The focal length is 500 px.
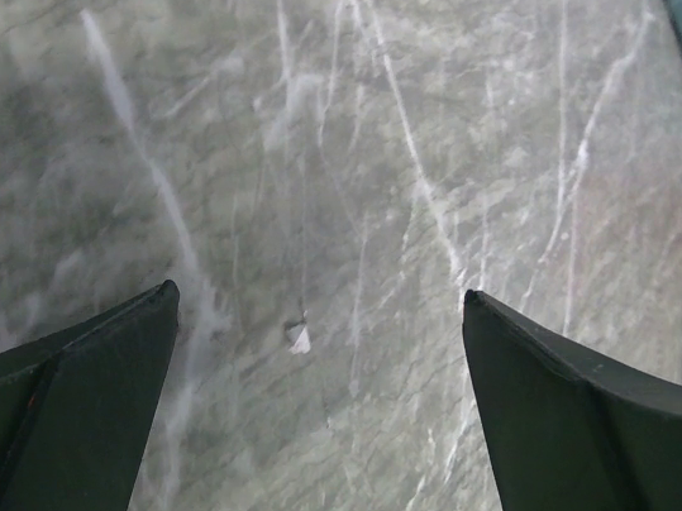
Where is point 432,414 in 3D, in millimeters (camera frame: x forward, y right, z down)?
(245, 45, 78)

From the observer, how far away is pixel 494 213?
261 mm

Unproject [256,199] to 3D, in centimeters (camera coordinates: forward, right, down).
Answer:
(17.1, -2.9, -2.0)

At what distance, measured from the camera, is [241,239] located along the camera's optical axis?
0.555 ft

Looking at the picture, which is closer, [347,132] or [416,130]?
[347,132]

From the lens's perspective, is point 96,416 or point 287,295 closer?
point 96,416

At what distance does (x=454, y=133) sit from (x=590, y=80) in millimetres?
142

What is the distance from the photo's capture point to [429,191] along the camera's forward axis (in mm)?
227

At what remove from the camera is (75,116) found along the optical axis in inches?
5.24

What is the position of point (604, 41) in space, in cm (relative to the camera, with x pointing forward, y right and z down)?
(31.9, 17.3, -14.1)

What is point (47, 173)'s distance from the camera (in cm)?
13.0

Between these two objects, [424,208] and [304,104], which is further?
[424,208]

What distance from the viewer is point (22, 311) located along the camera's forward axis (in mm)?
131

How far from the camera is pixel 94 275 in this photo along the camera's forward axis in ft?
0.462

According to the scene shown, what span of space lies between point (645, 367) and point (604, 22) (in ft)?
0.938

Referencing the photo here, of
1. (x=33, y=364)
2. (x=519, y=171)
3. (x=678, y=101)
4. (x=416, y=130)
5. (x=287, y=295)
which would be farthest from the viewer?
(x=678, y=101)

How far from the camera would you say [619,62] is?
0.337 m

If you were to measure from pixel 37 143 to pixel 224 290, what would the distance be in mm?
70

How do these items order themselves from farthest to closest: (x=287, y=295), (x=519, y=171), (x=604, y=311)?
(x=604, y=311)
(x=519, y=171)
(x=287, y=295)

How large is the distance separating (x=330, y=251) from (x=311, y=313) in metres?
0.025

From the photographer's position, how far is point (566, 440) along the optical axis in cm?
8.3

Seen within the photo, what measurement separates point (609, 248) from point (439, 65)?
215mm

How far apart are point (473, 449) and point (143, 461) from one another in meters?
0.182
